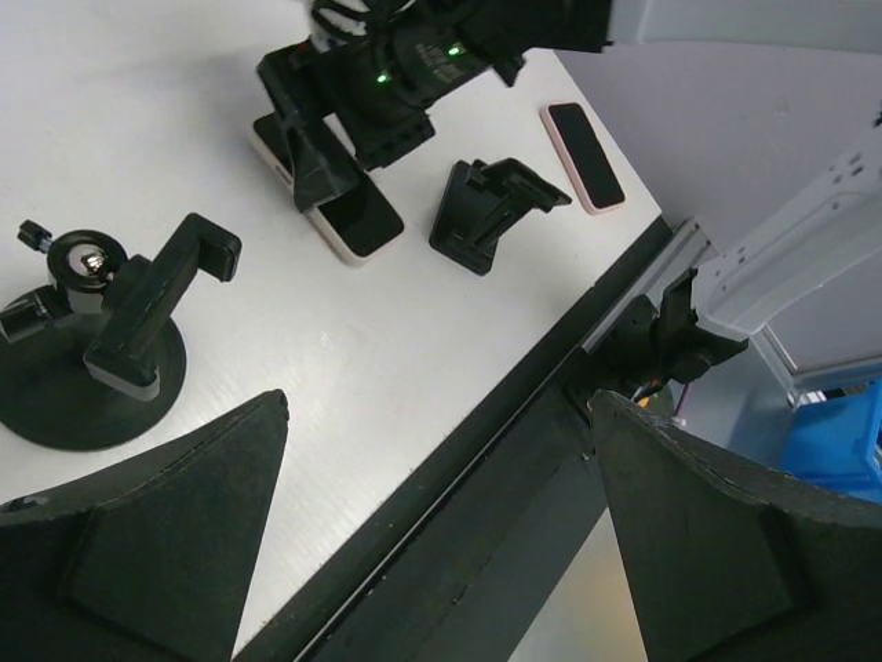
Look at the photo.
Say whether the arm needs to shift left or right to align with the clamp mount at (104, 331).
Left.

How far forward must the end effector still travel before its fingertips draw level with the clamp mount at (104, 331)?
4.2 cm.

